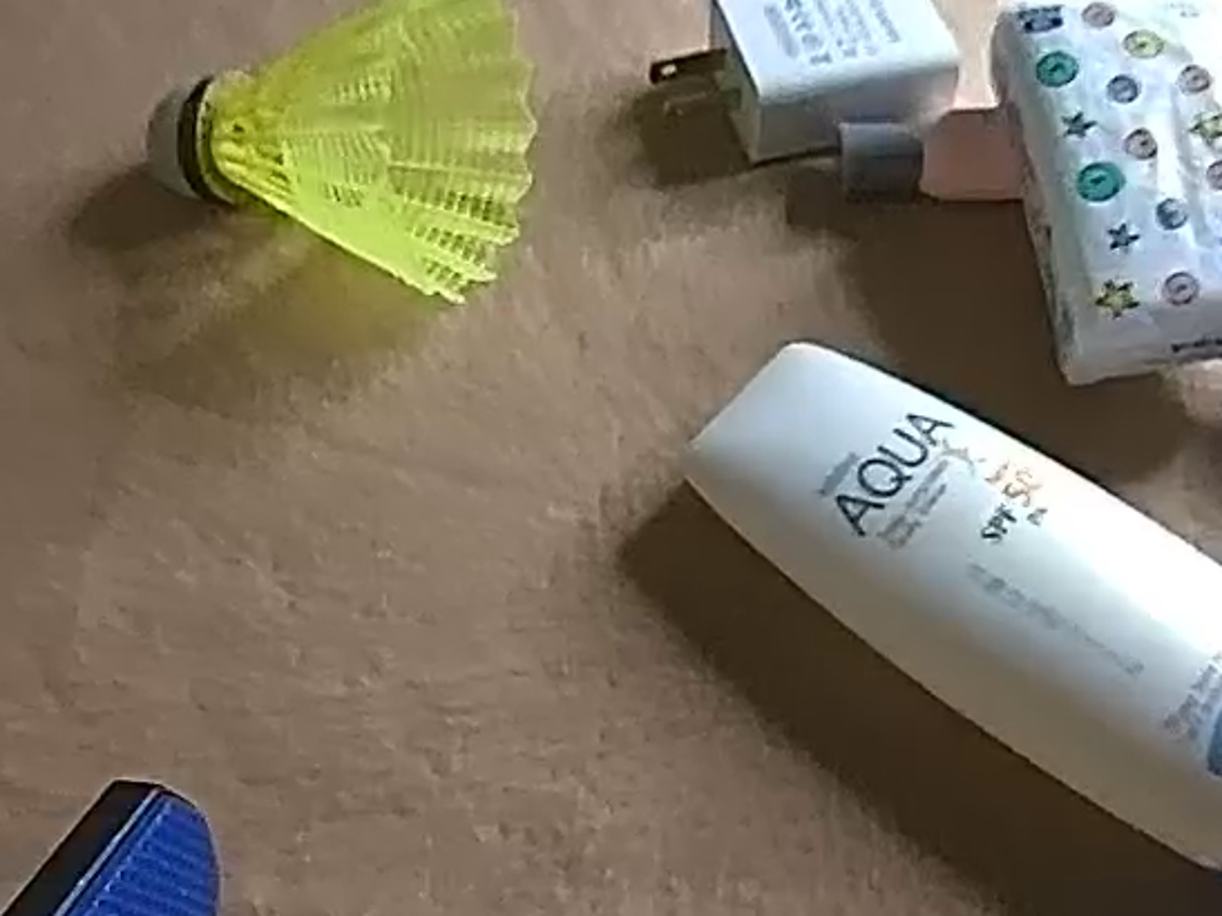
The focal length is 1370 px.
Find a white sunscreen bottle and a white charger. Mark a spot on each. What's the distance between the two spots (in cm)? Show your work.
White sunscreen bottle: pixel (1006, 593), depth ≈ 21.6 cm
White charger: pixel (827, 56), depth ≈ 28.4 cm
Difference in the image plane ≈ 10.6 cm
Depth difference = 28.4 − 21.6 = 6.8 cm
Straight-line distance = √(difference in the image plane² + depth difference²) = √(10.6² + 6.8²) = 12.6 cm
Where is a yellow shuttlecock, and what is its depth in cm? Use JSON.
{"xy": [380, 146], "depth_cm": 25.1}
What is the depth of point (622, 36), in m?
0.314
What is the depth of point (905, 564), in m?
0.221
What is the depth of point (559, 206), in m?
0.285
